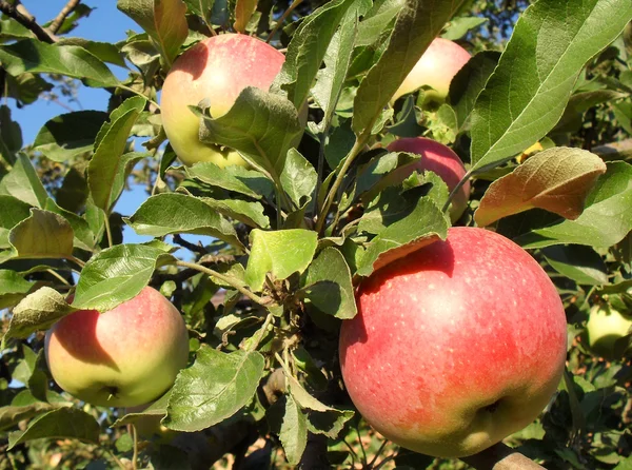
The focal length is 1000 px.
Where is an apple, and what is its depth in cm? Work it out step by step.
Pixel: (455, 345)
Edge pixels: (367, 420), (541, 269)
Span in the image = √((541 − 367)² + (420 − 269)²) = 230 px
Real span ≈ 8.0 cm
Depth = focal length × real span ÷ span in the image = 1000 × 8.0 ÷ 230 = 34.8 cm
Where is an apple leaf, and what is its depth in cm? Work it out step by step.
Pixel: (542, 185)
Edge pixels: (474, 214), (605, 163)
Span in the image = √((605 − 474)² + (214 − 163)²) = 141 px
Real span ≈ 5.0 cm
Depth = focal length × real span ÷ span in the image = 1000 × 5.0 ÷ 141 = 35.5 cm
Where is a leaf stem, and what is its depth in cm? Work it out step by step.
Pixel: (224, 280)
Edge pixels: (178, 260), (268, 302)
Span in the image = √((268 − 178)² + (302 − 260)²) = 99 px
Real span ≈ 3.9 cm
Depth = focal length × real span ÷ span in the image = 1000 × 3.9 ÷ 99 = 39.4 cm
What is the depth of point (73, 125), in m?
0.518
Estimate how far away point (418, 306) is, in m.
0.344
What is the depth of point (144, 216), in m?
0.360
